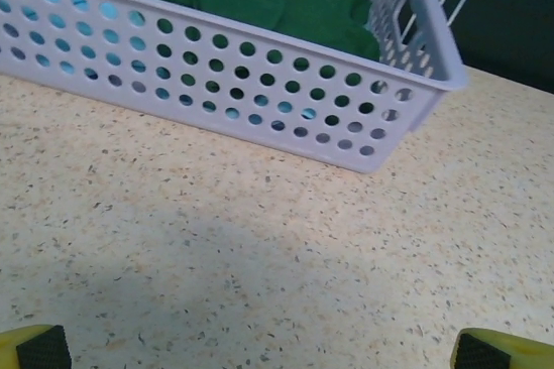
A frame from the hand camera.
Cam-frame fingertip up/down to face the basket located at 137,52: Up
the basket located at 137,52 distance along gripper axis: 6 in
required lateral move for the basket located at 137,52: Left
